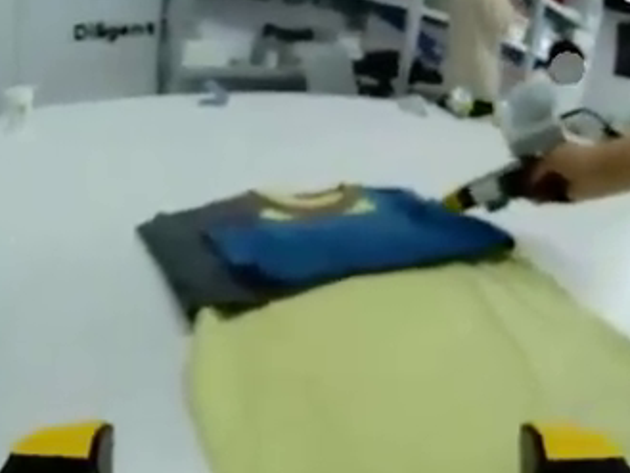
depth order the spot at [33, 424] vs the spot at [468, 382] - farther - The spot at [468, 382]
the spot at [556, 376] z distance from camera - 25.6 cm
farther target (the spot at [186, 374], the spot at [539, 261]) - The spot at [539, 261]
